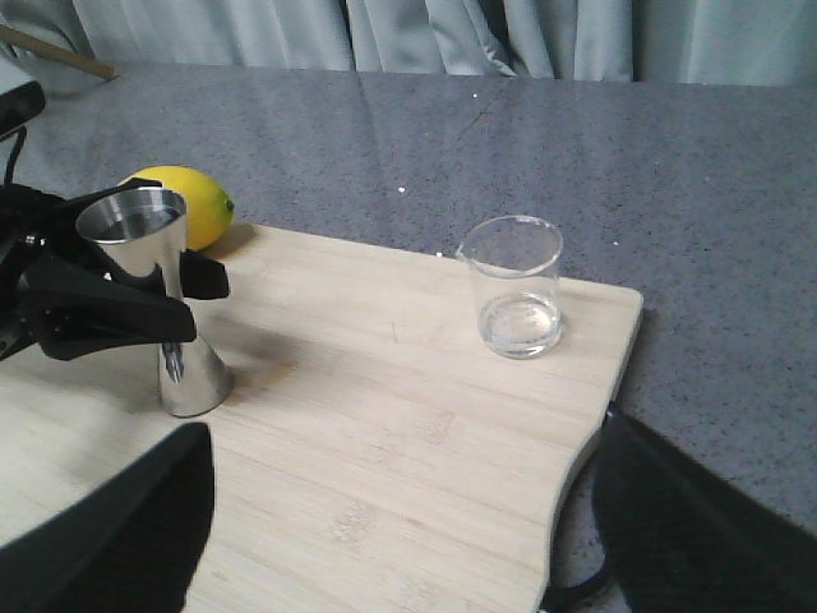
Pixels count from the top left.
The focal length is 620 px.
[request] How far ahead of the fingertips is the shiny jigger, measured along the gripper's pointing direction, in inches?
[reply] 7.6 inches
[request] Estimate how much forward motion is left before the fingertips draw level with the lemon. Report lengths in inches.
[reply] 12.9 inches
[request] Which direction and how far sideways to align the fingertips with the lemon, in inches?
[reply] left: 5.3 inches
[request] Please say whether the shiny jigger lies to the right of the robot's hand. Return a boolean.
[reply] false
